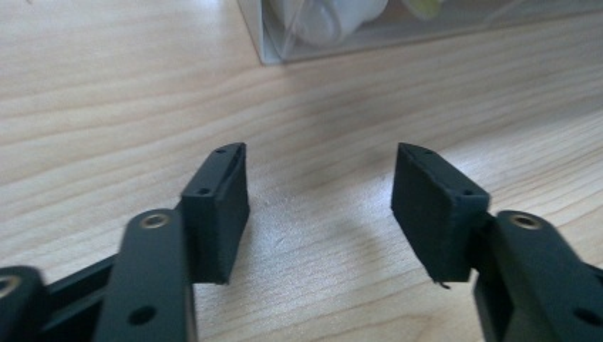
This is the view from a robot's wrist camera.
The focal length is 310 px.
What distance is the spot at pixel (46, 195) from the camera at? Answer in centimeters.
Approximately 11.5 centimeters.
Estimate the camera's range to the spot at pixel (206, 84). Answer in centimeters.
I'd estimate 14.7 centimeters.
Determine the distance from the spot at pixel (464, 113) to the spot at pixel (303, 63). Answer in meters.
0.084 meters or so.
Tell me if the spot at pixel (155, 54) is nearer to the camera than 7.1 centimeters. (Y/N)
N.
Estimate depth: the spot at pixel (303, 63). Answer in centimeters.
That's 15.9 centimeters.
